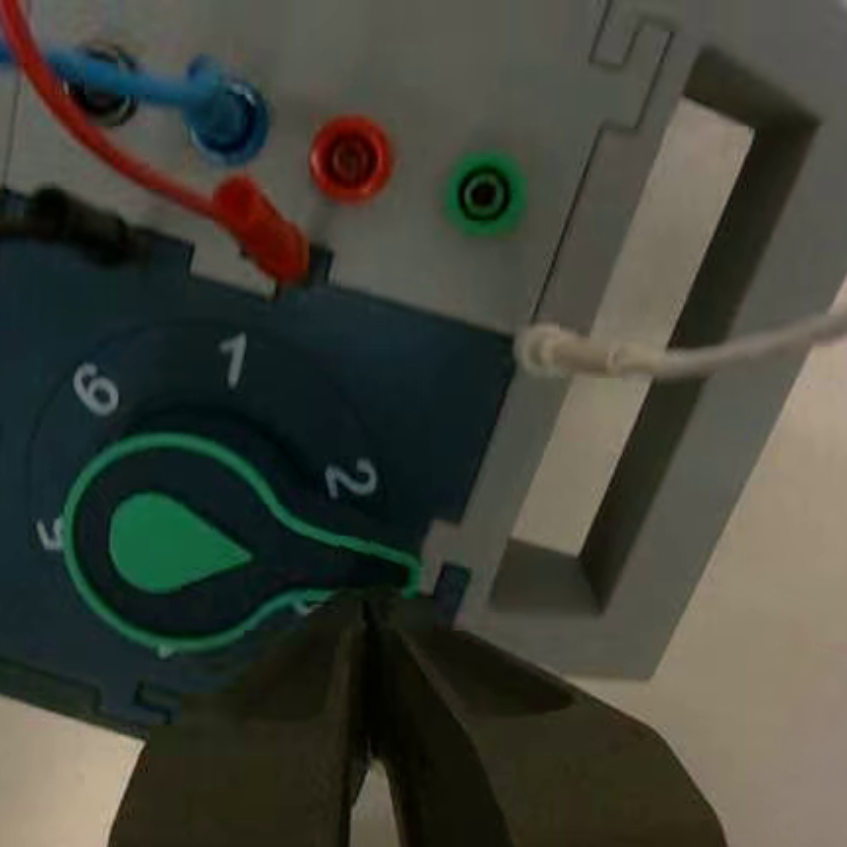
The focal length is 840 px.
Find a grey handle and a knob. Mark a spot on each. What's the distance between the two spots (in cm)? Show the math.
Grey handle: at (656, 402), depth ≈ 16.4 cm
Knob: at (178, 546), depth ≈ 14.7 cm
Gap across the image ≈ 9.5 cm
Depth gap = 16.4 - 14.7 = 1.7 cm
Straight-line distance = sqrt(gap across the image^2 + depth gap^2) = sqrt(9.5^2 + 1.7^2) = 9.7 cm
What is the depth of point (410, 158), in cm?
14.1
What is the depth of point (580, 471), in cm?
24.2
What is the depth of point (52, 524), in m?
0.173
